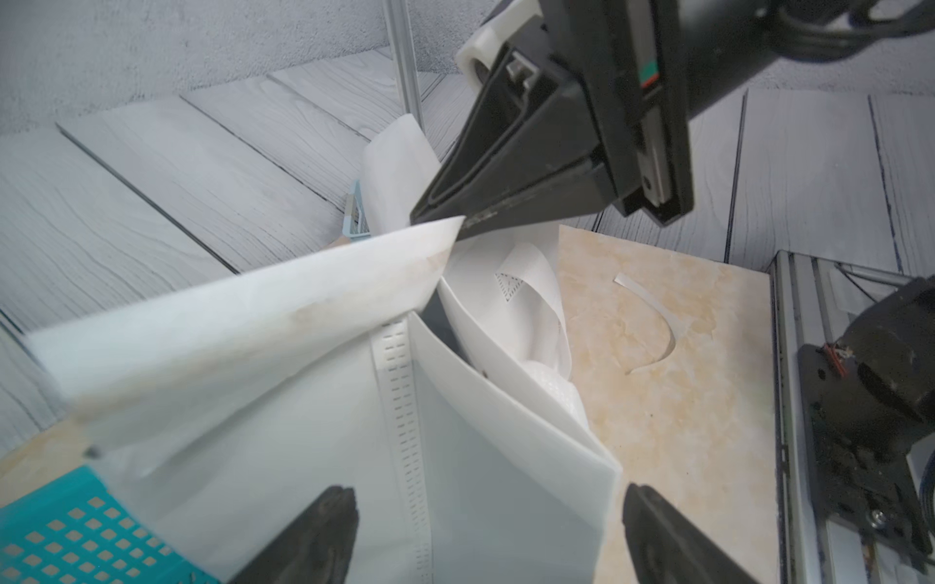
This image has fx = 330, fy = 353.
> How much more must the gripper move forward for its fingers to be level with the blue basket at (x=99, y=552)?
68 mm
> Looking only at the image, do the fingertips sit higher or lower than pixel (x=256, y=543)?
higher
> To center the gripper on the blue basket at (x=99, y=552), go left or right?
left
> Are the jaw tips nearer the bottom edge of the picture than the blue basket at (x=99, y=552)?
no
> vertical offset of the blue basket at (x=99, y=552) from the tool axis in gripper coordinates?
158 mm down
